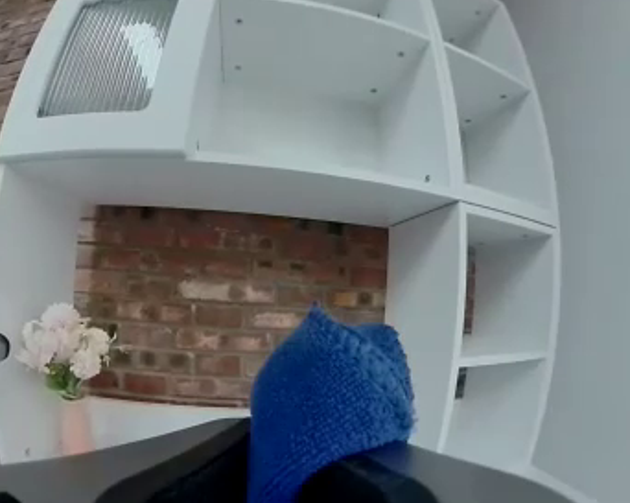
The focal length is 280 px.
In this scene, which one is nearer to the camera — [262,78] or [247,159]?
[247,159]

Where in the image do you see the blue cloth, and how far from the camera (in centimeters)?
(325, 415), 6.9 centimeters

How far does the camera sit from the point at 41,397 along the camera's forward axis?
314 millimetres

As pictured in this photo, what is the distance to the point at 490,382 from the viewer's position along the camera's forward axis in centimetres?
58.5

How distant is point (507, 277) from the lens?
0.599 meters

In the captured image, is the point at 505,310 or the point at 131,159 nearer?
the point at 131,159

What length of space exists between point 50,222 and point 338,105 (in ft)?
2.224

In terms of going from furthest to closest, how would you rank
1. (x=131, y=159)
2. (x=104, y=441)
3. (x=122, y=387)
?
(x=122, y=387) > (x=104, y=441) > (x=131, y=159)

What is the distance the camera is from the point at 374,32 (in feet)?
1.532

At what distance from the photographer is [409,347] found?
1.687 ft

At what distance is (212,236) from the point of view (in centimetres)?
62.9

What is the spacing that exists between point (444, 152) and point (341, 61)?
0.977 feet

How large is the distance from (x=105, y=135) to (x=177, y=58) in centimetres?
14.8

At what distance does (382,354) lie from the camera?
0.082 meters

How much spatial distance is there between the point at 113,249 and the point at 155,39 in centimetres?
46.2

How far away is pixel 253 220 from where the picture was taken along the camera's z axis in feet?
2.161

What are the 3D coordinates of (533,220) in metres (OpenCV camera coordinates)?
(0.424, -0.069, 0.485)

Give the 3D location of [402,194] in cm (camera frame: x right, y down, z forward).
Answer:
(13.7, -9.0, 43.5)
